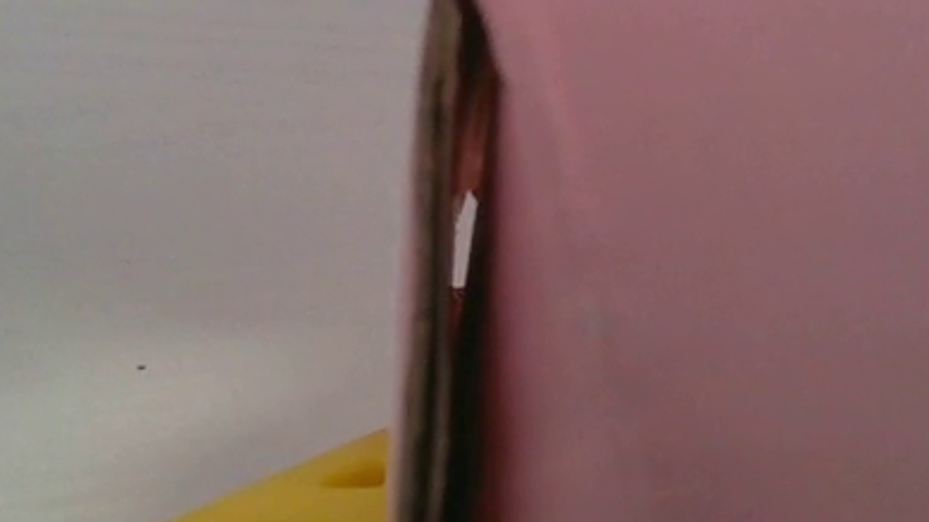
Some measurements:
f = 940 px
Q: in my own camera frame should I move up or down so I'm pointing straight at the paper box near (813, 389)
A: up
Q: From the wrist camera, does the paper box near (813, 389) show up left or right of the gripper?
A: right
